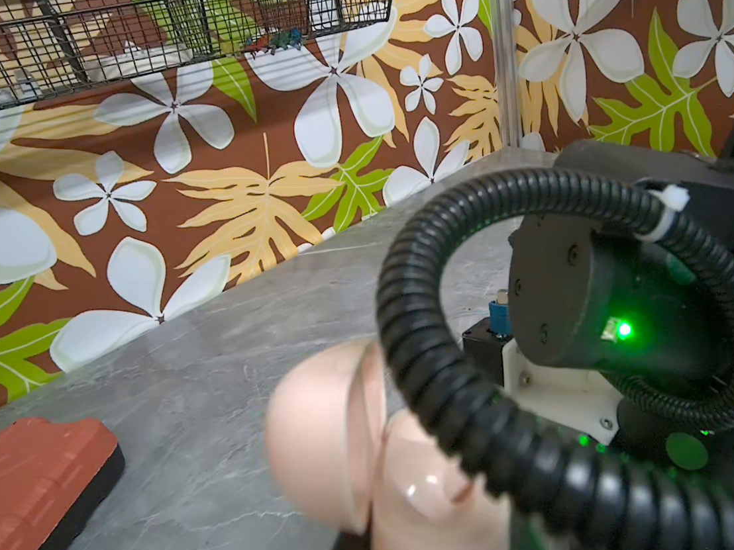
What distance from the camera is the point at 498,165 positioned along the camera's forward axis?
32.83 inches

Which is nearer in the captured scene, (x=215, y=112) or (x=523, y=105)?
(x=215, y=112)

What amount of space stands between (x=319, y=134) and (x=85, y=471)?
0.49 m

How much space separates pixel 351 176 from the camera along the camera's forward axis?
0.76m

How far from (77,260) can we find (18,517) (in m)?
0.32

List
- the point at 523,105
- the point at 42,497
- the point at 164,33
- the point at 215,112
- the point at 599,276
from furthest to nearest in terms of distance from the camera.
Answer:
the point at 523,105 > the point at 215,112 > the point at 164,33 > the point at 42,497 > the point at 599,276

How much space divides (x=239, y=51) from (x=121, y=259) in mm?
298

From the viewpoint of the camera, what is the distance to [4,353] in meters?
0.59

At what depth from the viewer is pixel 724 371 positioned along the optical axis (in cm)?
12.3

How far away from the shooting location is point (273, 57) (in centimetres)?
63.5

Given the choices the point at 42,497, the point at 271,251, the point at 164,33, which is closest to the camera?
the point at 42,497

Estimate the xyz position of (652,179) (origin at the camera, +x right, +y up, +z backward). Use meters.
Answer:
(0.075, 0.024, -0.107)

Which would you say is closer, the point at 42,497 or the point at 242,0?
the point at 42,497

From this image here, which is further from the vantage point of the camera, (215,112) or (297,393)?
(215,112)

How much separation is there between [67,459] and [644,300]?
415 mm

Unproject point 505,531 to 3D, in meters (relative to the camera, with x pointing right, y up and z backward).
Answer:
(0.020, -0.033, -0.062)

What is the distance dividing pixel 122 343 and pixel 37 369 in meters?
0.09

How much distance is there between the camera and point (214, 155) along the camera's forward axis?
635 mm

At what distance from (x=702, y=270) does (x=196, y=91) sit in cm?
61.9

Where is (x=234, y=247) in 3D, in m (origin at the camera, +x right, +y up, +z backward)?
(-0.186, 0.039, -0.690)

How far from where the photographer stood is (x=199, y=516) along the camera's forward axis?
372mm

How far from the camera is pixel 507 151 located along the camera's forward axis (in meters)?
0.89

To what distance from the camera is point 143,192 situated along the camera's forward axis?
60.7 centimetres
